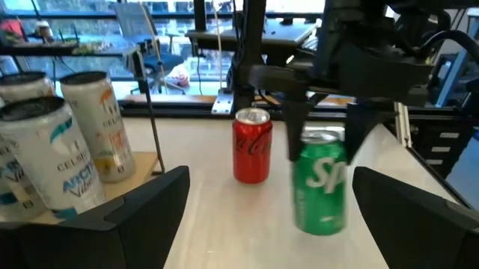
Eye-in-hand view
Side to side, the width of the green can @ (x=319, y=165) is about 56 millimetres.
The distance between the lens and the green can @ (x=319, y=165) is 251 millimetres.
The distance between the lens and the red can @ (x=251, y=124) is 368 millimetres.
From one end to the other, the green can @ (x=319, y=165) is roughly 119 millimetres.
